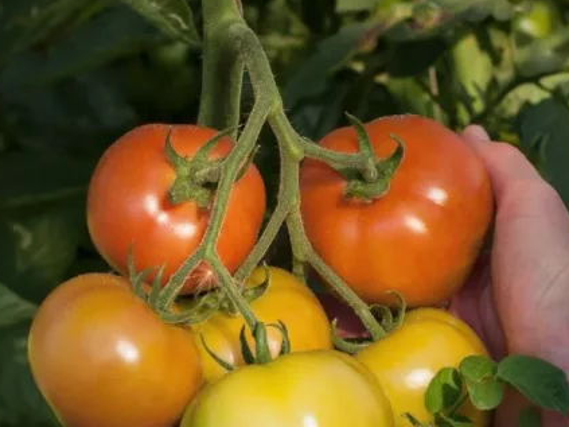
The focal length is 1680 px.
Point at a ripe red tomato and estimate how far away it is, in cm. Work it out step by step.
Position in the image: (402, 217)
Opposite edges: (323, 259), (483, 167)
Apparent size = √((483 - 323)² + (259 - 167)²) = 185 px
True size ≈ 7.0 cm
Distance = focal length × true size / apparent size = 1680 × 7.0 / 185 = 63.6 cm
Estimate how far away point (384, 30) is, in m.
0.694
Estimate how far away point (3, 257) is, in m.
0.749
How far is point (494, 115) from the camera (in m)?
0.749
